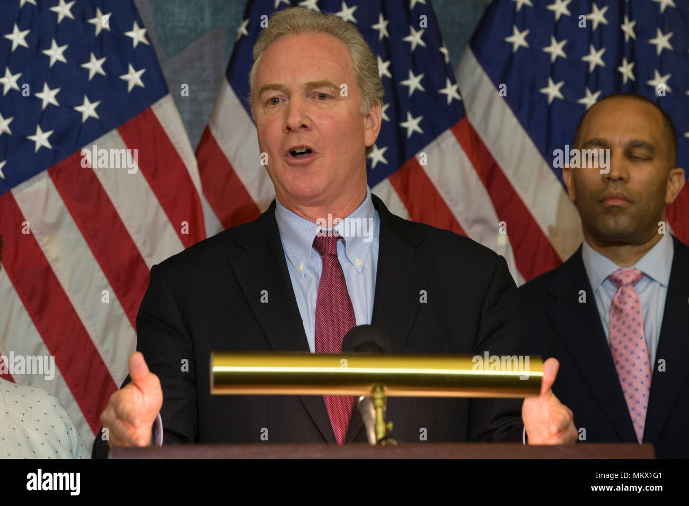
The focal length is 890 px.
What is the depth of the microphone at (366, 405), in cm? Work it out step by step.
Edges: (366, 324), (371, 445)
Physical span parallel to the image plane ≈ 19.1 cm
Span in pixels = √((371 − 366)² + (445 − 324)²) = 121 px
Depth = focal length × physical span / span in pixels = 890 × 19.1 / 121 = 140.5 cm
